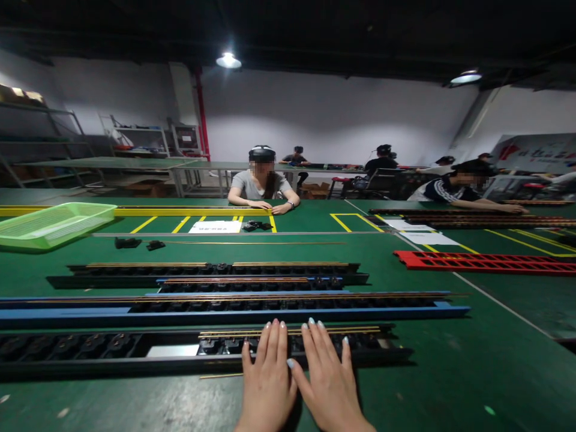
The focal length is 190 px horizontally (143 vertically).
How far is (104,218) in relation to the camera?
88.0 centimetres

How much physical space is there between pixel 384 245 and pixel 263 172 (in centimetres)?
96.9

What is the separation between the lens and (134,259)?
2.039 feet

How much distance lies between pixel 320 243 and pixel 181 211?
2.597 ft

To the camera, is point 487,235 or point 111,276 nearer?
point 111,276

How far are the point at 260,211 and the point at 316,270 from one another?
23.29 inches

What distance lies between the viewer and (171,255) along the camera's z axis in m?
0.663

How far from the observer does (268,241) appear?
82.6 centimetres

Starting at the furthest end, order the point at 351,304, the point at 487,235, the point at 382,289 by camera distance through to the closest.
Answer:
the point at 487,235
the point at 382,289
the point at 351,304

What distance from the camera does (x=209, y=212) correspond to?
1.035 metres

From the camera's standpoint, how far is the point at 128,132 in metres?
6.974

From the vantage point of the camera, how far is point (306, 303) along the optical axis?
1.475ft

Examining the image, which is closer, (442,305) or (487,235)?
(442,305)

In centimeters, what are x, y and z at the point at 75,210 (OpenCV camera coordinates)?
(-111.2, -3.8, 91.1)

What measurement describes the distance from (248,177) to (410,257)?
47.41 inches

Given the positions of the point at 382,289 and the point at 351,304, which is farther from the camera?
the point at 382,289

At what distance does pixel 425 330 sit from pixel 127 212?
1.330m

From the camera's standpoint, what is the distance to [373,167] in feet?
11.944

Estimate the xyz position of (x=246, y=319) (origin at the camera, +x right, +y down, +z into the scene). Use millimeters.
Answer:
(-90, 299, 404)

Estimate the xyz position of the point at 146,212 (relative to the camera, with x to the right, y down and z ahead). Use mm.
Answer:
(-774, -28, 976)

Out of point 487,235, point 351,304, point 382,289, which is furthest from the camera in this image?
point 487,235

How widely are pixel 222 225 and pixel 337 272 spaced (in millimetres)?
630

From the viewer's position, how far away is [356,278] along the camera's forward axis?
1.905 ft
